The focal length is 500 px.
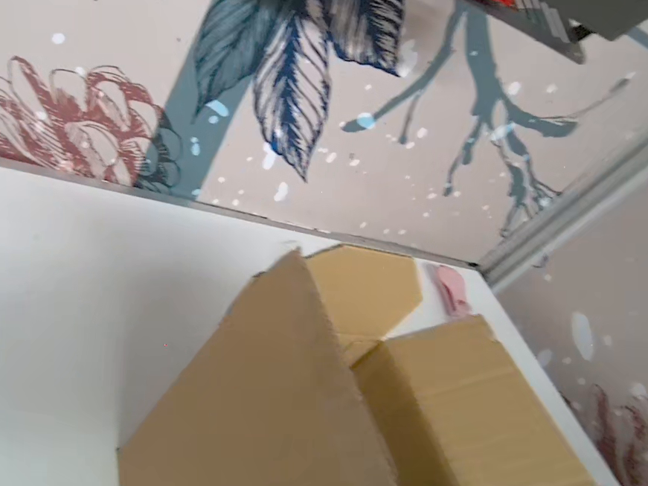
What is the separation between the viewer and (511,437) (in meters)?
0.334

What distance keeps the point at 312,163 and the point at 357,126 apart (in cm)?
6.9

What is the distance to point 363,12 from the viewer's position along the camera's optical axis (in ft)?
1.822

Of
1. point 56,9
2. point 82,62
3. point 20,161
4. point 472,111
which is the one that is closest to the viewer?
point 56,9

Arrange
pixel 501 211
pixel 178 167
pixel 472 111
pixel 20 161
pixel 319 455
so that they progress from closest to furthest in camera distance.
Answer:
pixel 319 455, pixel 20 161, pixel 178 167, pixel 472 111, pixel 501 211

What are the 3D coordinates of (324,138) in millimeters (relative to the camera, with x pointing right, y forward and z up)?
(-6, 657, 124)

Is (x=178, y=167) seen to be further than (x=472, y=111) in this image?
No

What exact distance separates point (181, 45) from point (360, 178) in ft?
1.066

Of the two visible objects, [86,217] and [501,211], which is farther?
[501,211]

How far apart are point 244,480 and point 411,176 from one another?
0.581 meters

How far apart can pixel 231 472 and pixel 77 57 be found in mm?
393

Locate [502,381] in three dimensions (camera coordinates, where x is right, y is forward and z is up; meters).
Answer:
(0.100, 0.354, -0.078)

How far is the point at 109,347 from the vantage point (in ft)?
1.315

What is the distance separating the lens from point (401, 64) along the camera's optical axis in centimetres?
62.5

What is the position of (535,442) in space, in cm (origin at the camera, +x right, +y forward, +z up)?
(11.0, 33.5, -10.4)

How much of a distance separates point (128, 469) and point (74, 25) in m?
0.368

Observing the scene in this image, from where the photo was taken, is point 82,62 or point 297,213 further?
point 297,213

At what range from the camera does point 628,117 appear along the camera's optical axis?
0.826 metres

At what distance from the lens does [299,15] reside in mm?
525

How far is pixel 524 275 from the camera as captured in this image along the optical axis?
3.176ft

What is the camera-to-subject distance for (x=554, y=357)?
3.007ft

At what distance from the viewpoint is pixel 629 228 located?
34.27 inches

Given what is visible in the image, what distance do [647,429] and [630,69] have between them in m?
0.436
